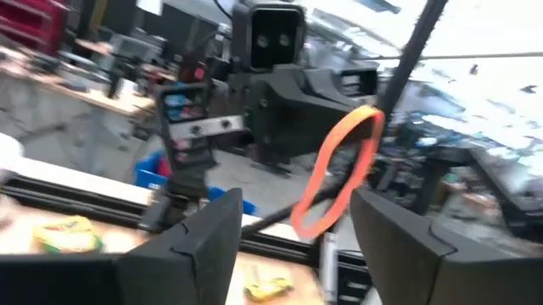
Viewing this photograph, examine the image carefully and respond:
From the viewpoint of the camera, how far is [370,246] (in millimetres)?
89

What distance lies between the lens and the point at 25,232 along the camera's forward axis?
1.532 ft

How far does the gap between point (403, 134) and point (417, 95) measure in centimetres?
68.8

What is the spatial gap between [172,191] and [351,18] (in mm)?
4614

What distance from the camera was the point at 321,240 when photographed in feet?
2.271

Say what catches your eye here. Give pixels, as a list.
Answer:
- orange rubber band [340,173]

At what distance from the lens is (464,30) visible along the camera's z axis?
3977mm

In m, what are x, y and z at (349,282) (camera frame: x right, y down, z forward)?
(0.204, 0.345, 0.739)

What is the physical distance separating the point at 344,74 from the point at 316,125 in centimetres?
9.0

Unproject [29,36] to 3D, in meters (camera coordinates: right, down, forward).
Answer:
(-3.099, -1.515, 3.455)

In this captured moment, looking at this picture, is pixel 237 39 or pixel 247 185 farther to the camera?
pixel 247 185

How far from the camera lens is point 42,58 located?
1.608 metres

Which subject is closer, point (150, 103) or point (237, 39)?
point (237, 39)

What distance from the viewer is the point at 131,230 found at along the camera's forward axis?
0.576 metres

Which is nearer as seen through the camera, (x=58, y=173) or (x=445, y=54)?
(x=58, y=173)

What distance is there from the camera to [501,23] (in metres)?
3.793

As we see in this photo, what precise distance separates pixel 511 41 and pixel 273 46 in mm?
5151

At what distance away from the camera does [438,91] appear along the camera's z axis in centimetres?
449.6
